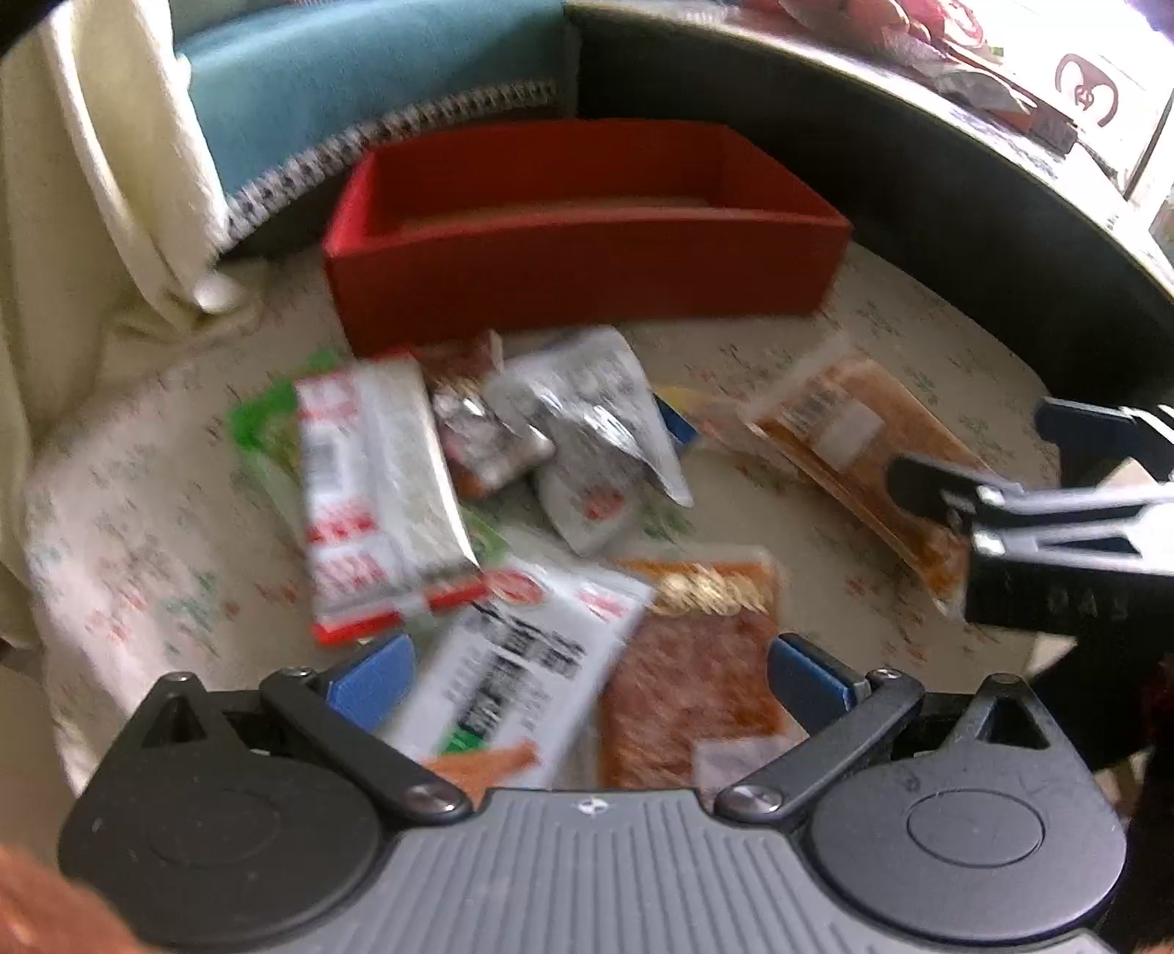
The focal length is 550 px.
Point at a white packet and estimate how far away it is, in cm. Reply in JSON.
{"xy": [519, 667], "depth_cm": 18.3}
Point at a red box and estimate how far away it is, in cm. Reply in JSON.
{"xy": [507, 227], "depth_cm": 22.7}
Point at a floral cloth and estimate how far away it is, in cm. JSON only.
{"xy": [161, 564], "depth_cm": 19.3}
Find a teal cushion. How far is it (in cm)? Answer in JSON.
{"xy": [425, 54], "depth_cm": 29.0}
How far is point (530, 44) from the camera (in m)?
0.352
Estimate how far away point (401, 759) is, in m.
0.068
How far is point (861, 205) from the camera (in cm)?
35.0
